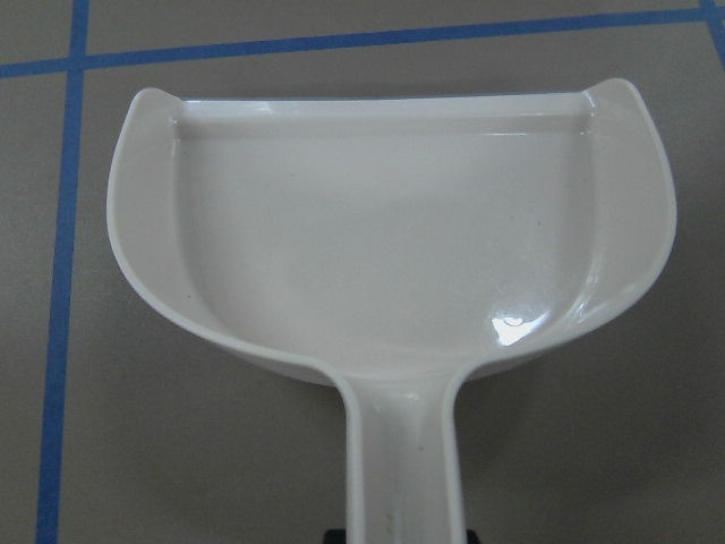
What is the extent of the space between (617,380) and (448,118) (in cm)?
15.7

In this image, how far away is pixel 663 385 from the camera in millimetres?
261

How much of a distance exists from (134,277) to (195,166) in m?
0.100

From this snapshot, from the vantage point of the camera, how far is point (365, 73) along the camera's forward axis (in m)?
0.315

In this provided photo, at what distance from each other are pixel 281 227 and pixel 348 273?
4.1cm

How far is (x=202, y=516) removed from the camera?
0.243m

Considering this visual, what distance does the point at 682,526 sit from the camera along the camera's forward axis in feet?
0.794

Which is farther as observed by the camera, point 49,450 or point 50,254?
point 50,254

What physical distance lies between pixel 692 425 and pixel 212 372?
0.237 m

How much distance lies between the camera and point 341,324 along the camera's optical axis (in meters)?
0.248

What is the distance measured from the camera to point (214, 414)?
25.7 cm

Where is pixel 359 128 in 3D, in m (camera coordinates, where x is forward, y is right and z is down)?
(0.275, -0.002, -0.077)

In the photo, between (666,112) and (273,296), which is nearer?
(273,296)

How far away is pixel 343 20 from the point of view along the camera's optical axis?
326mm

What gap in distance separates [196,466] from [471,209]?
183 mm

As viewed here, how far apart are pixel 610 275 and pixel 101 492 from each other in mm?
252

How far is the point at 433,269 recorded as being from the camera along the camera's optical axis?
255 mm

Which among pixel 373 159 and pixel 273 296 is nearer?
pixel 273 296

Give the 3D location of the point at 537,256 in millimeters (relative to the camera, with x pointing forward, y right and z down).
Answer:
(255, 85, -9)

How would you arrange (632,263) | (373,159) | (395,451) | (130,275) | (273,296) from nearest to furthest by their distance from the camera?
(395,451) → (130,275) → (632,263) → (273,296) → (373,159)

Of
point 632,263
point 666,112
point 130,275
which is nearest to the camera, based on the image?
point 130,275

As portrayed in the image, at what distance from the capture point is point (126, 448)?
0.252m

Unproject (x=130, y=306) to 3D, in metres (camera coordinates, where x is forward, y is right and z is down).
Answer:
(0.273, -0.120, 0.016)
